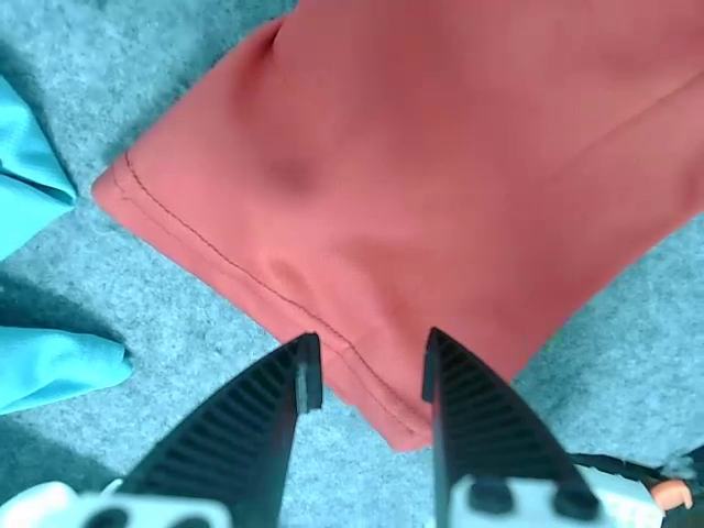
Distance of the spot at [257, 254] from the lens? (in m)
0.178 metres
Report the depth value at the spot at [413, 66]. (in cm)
16.2 centimetres
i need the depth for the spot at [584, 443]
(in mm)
267 millimetres
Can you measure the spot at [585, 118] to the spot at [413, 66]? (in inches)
2.4 inches
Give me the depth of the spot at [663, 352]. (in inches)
9.1 inches
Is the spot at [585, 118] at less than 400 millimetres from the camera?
Yes
